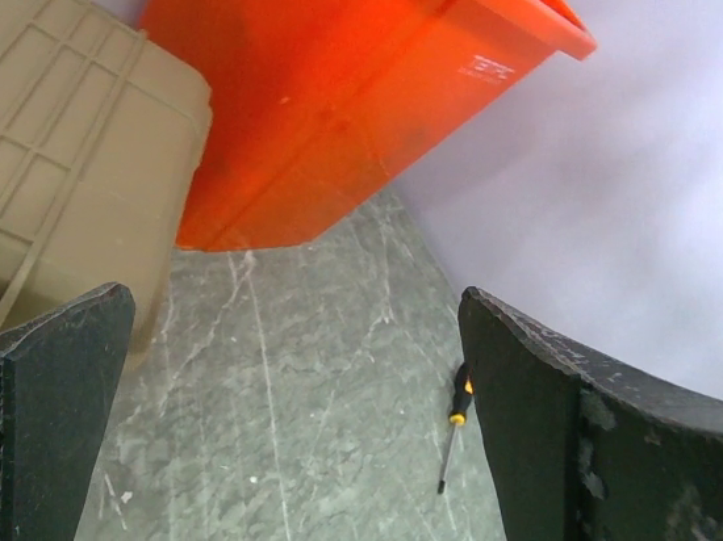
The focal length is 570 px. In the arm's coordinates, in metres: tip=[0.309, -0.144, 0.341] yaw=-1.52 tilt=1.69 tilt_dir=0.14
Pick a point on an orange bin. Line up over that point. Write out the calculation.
Orange bin: at (358, 21)
Where the gripper would land: (124, 451)
Offset right in the image ≈ 0.051 m
Offset up in the image ≈ 0.285 m
Image right, in the arm's axes = (cos(yaw), sin(yaw)) = (cos(-1.52), sin(-1.52)) = (0.051, -0.999)
Image up, in the arm's axes = (-sin(yaw), cos(yaw)) = (0.999, 0.051)
Move = offset right × image right + offset up × image up = 0.051 × (0.051, -0.999) + 0.285 × (0.999, 0.051) = (0.287, -0.036) m
New position = tip + move = (0.309, -0.144) + (0.287, -0.036) = (0.596, -0.180) m
Length of the move = √(0.287² + (-0.036)²) = 0.289 m
Lined up to begin with (within 0.02 m)? 0.289 ≥ 0.02, so no
